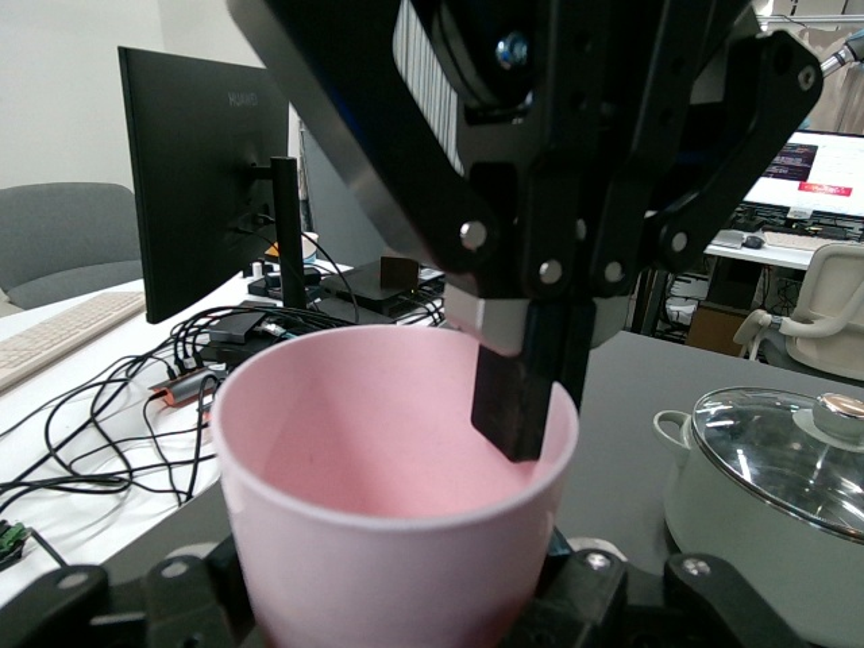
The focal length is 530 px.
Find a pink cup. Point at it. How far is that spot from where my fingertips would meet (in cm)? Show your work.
Where the fingertips would meet: pixel (403, 527), depth: about 16.4 cm
Pink cup: pixel (388, 532), depth: about 7.5 cm
Forward = object depth - fingertip depth = 7.5 - 16.4 = -8.9 cm
Right of the fingertips: about 0.3 cm
Down from the fingertips: about -3.3 cm
Distance = sqrt(forward^2 + right^2 + down^2) = sqrt((-8.9)^2 + 0.3^2 + (-3.3)^2) = 9.5 cm
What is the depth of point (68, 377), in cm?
80.9
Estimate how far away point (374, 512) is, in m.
0.146
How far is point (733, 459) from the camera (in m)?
0.480
